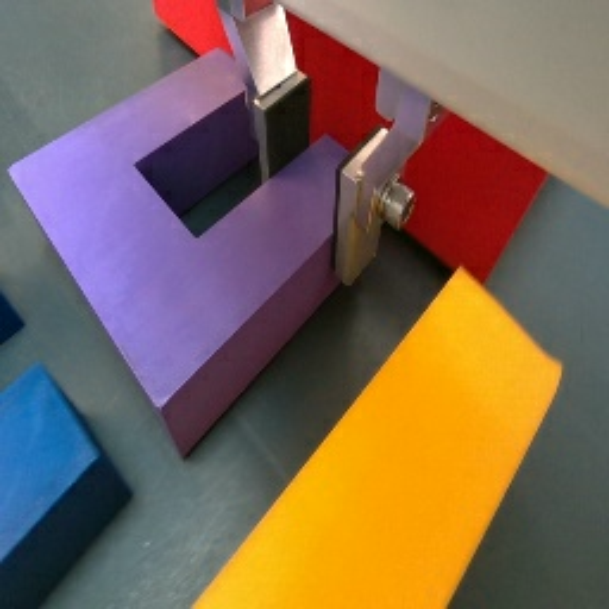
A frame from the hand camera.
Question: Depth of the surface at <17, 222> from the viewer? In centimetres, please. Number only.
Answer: 16.3

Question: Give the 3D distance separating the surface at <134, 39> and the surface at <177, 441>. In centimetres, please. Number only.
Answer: 20.6

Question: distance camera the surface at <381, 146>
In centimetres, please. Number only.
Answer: 10.6

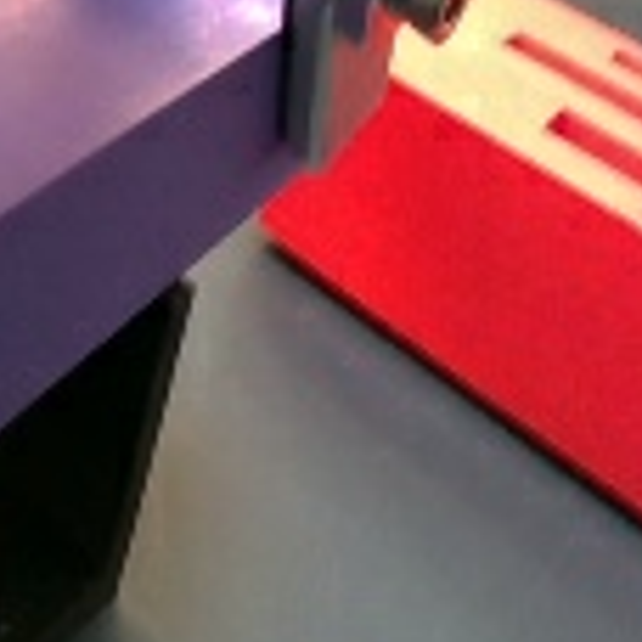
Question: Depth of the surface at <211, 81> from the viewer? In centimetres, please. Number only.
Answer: 11.1

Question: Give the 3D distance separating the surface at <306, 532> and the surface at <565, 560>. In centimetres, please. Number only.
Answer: 6.7

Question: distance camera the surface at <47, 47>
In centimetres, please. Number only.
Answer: 10.5

